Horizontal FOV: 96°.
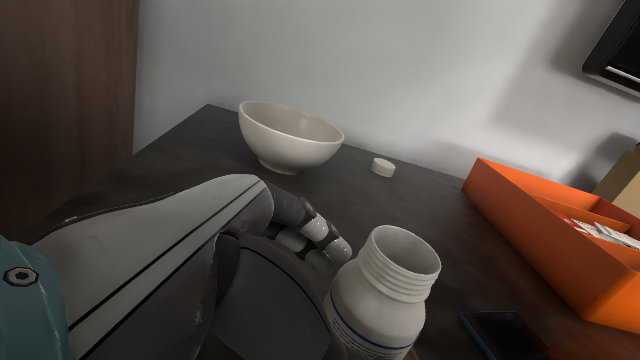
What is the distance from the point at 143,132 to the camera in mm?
605

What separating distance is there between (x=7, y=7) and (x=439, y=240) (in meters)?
0.527

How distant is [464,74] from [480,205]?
0.269 metres

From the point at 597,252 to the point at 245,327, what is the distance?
39.9 cm

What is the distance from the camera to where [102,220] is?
0.211 feet

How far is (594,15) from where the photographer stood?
54.9 centimetres

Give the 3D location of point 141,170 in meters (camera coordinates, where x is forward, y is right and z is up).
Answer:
(0.301, -0.187, 0.010)

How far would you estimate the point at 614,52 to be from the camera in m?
0.468

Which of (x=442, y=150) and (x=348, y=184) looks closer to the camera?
(x=348, y=184)

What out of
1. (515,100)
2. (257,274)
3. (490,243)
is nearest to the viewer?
(257,274)

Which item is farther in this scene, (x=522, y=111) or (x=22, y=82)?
(x=522, y=111)

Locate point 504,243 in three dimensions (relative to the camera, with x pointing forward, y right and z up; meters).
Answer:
(0.427, 0.273, -0.094)

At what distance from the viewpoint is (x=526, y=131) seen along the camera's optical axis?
64.7 centimetres

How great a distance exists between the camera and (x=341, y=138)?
0.403 m

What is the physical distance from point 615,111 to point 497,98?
0.279 metres

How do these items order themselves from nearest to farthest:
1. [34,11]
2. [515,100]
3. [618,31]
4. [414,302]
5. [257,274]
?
[257,274]
[414,302]
[34,11]
[618,31]
[515,100]

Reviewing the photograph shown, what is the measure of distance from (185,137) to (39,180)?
190mm

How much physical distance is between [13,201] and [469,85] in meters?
0.754

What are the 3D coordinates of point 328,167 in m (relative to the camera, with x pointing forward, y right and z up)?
(0.474, 0.014, 0.021)

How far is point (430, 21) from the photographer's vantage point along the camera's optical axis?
1.771ft

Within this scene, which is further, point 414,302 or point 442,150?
point 442,150

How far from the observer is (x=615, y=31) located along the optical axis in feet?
1.550

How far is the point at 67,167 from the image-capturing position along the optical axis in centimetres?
42.3
